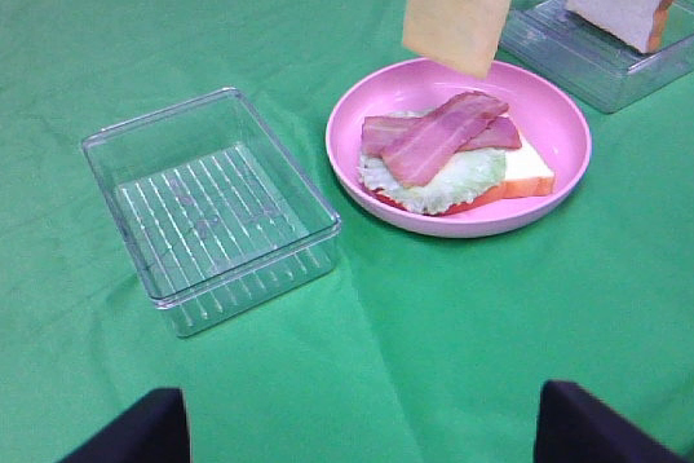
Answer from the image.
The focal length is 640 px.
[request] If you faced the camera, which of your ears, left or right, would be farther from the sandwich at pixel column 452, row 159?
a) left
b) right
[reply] b) right
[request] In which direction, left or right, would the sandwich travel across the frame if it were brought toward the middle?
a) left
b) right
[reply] a) left
